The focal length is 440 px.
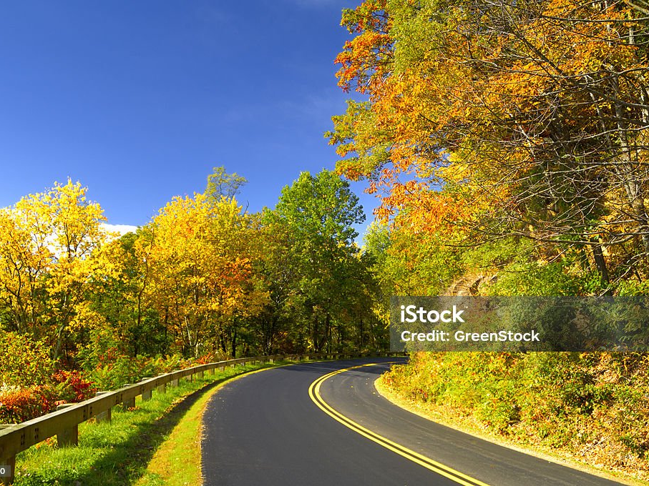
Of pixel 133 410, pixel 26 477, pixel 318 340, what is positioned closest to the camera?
pixel 26 477

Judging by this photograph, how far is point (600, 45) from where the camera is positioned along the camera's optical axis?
371 inches

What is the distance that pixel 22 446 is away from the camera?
246 inches

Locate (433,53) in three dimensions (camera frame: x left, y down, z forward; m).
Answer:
(-3.18, -5.56, 13.02)

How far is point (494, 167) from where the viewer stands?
1197 centimetres

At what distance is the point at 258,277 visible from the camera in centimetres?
3923

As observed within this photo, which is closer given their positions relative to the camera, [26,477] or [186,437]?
[26,477]

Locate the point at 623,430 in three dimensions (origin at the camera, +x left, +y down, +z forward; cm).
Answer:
(-635, 399, 951)

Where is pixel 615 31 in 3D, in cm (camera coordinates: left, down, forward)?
(-534, -387, 820)

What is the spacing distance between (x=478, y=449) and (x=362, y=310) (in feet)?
133

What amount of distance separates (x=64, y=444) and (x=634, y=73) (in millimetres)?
13428

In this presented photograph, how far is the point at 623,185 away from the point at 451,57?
18.2ft

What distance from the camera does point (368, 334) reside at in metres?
59.2

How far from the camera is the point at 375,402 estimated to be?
1612 centimetres

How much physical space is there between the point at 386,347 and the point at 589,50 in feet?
171

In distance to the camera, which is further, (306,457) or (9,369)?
(9,369)

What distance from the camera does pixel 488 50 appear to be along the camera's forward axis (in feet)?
37.1

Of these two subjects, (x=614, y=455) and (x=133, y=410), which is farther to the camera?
(x=133, y=410)

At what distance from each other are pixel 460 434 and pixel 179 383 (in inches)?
462

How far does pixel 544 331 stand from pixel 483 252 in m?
2.99

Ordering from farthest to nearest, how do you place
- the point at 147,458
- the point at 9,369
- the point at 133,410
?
the point at 133,410, the point at 9,369, the point at 147,458

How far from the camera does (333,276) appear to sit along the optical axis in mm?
42266

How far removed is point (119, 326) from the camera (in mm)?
27185
